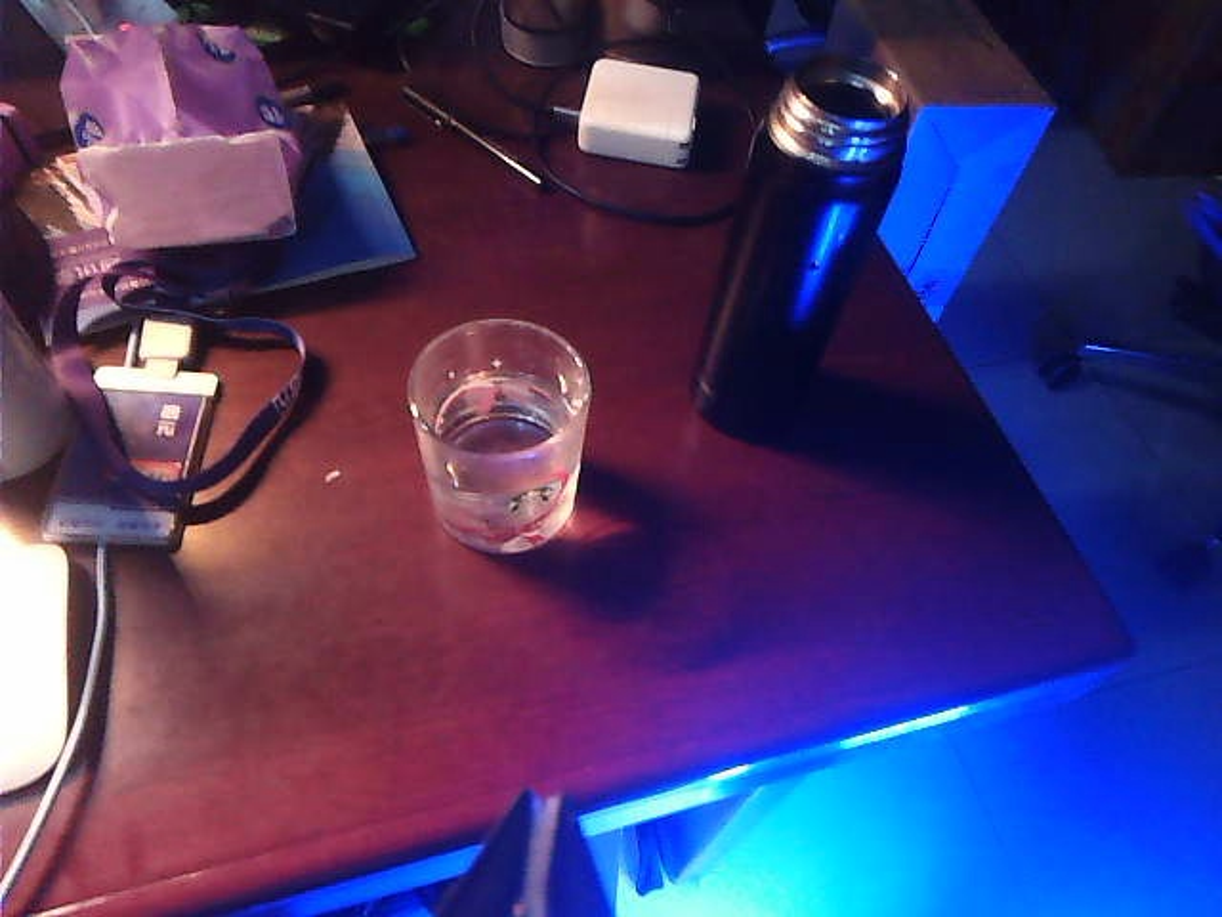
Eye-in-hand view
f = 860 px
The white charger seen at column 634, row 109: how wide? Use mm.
77 millimeters

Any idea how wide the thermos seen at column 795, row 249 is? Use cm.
6.0 centimeters

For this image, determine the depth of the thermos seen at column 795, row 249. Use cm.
37.8 centimeters

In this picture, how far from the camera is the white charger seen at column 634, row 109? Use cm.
59.9 centimeters

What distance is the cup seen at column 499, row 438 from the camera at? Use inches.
17.0 inches

